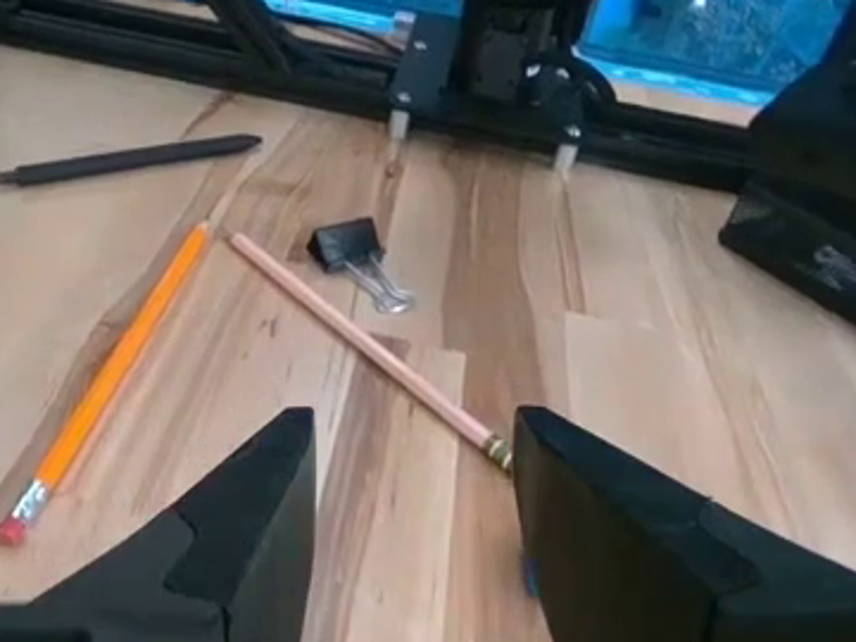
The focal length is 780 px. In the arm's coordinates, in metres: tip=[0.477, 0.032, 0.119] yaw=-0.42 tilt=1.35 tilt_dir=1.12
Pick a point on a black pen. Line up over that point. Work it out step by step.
Black pen: pixel (129, 158)
Where the gripper would land: below the image
Offset right in the image ~ -0.116 m
Offset up in the image ~ 0.295 m
Image right, in the arm's axes = (cos(yaw), sin(yaw)) = (cos(-0.42), sin(-0.42)) = (0.913, -0.408)
Image up, in the arm's axes = (-sin(yaw), cos(yaw)) = (0.408, 0.913)
Move = offset right * image right + offset up * image up = -0.116 * (0.913, -0.408) + 0.295 * (0.408, 0.913) = (0.014, 0.317) m
Goal = tip + move = (0.477, 0.032) + (0.014, 0.317) = (0.491, 0.349) m
Length of the move = sqrt(0.014**2 + 0.317**2) = 0.317 m
Lined up to begin with (within 0.02 m)? 0.317 >= 0.02, so no
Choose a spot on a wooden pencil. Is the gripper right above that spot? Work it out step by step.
Wooden pencil: pixel (367, 345)
Where the gripper would land: below the image
Offset right in the image ~ 0.009 m
Offset up in the image ~ 0.171 m
Image right, in the arm's axes = (cos(yaw), sin(yaw)) = (cos(-0.42), sin(-0.42)) = (0.913, -0.408)
Image up, in the arm's axes = (-sin(yaw), cos(yaw)) = (0.408, 0.913)
Move = offset right * image right + offset up * image up = 0.009 * (0.913, -0.408) + 0.171 * (0.408, 0.913) = (0.078, 0.152) m
Goal = tip + move = (0.477, 0.032) + (0.078, 0.152) = (0.555, 0.184) m
Length of the move = sqrt(0.078**2 + 0.152**2) = 0.171 m
Lined up (within 0.02 m)? 0.171 >= 0.02, so no
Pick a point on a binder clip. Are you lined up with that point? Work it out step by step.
Binder clip: pixel (350, 250)
Where the gripper would land: below the image
Offset right in the image ~ 0.000 m
Offset up in the image ~ 0.232 m
Image right, in the arm's axes = (cos(yaw), sin(yaw)) = (cos(-0.42), sin(-0.42)) = (0.913, -0.408)
Image up, in the arm's axes = (-sin(yaw), cos(yaw)) = (0.408, 0.913)
Move = offset right * image right + offset up * image up = 0.000 * (0.913, -0.408) + 0.232 * (0.408, 0.913) = (0.095, 0.212) m
Goal = tip + move = (0.477, 0.032) + (0.095, 0.212) = (0.572, 0.244) m
Length of the move = sqrt(0.095**2 + 0.212**2) = 0.232 m
Lined up (within 0.02 m)? 0.232 >= 0.02, so no
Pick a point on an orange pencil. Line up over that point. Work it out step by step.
Orange pencil: pixel (103, 388)
Where the gripper would land: below the image
Offset right in the image ~ -0.085 m
Offset up in the image ~ 0.129 m
Image right, in the arm's axes = (cos(yaw), sin(yaw)) = (cos(-0.42), sin(-0.42)) = (0.913, -0.408)
Image up, in the arm's axes = (-sin(yaw), cos(yaw)) = (0.408, 0.913)
Move = offset right * image right + offset up * image up = -0.085 * (0.913, -0.408) + 0.129 * (0.408, 0.913) = (-0.025, 0.152) m
Goal = tip + move = (0.477, 0.032) + (-0.025, 0.152) = (0.452, 0.184) m
Length of the move = sqrt((-0.025)**2 + 0.152**2) = 0.154 m
Lined up to begin with (within 0.02 m)? 0.154 >= 0.02, so no
